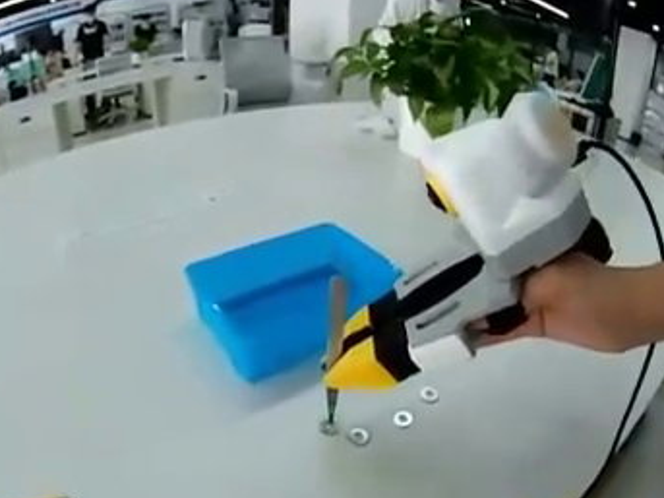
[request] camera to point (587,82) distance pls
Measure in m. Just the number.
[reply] 1.503
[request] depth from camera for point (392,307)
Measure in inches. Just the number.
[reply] 9.8
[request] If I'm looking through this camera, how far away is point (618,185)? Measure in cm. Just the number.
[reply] 90.4
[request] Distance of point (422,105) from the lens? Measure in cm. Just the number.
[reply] 71.7
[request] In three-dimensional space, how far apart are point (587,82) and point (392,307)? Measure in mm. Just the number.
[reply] 1887
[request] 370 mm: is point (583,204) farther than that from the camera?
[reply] no
